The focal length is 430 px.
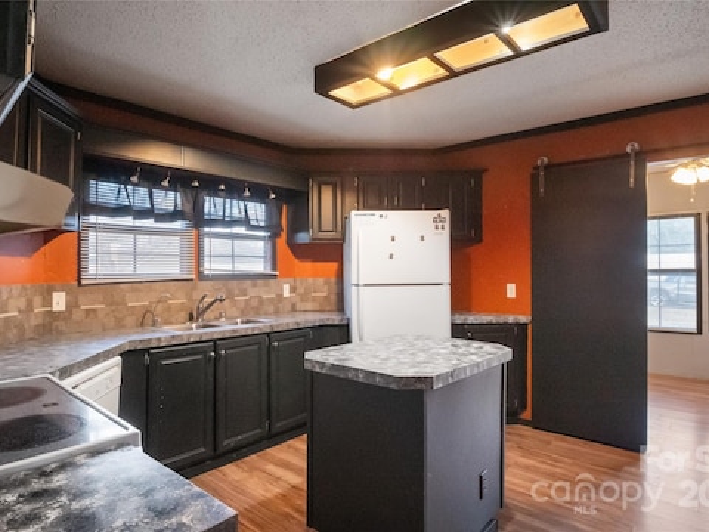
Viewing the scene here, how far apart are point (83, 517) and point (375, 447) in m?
1.32

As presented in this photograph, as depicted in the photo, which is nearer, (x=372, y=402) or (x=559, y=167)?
(x=372, y=402)

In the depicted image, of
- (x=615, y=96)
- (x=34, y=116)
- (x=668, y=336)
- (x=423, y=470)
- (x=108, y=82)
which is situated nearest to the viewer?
(x=423, y=470)

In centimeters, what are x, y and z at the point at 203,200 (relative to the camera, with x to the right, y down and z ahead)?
(-123, -53, 341)

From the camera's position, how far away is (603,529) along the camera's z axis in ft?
7.39

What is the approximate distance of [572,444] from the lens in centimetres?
341

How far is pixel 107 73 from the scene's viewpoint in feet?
8.10

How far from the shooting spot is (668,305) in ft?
18.6

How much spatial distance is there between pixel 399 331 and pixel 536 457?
4.23ft

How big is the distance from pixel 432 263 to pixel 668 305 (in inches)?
151

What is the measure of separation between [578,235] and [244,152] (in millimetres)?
2831

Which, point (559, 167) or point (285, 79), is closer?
point (285, 79)

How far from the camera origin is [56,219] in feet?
4.04

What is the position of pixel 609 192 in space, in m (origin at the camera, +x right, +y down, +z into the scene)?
(1.91, -0.55, 3.44)

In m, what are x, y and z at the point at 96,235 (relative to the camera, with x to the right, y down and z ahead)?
(-1.78, -0.21, 2.85)

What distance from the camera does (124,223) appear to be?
3.01 meters

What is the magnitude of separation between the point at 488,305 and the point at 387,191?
1.40 m

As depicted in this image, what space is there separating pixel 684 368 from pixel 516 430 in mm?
3107

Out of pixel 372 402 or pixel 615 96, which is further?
pixel 615 96

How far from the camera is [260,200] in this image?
3.88 meters

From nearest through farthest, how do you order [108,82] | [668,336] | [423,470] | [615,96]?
[423,470] < [108,82] < [615,96] < [668,336]

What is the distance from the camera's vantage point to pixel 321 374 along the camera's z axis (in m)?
2.02

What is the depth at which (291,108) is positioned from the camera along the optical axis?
3.15 metres
